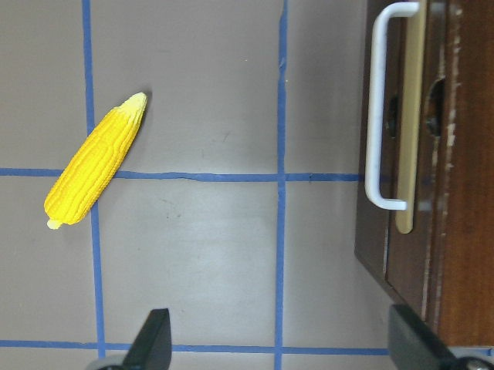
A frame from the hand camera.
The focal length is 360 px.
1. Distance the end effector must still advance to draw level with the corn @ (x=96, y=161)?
10.3 in.
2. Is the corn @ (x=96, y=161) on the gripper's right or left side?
Left.
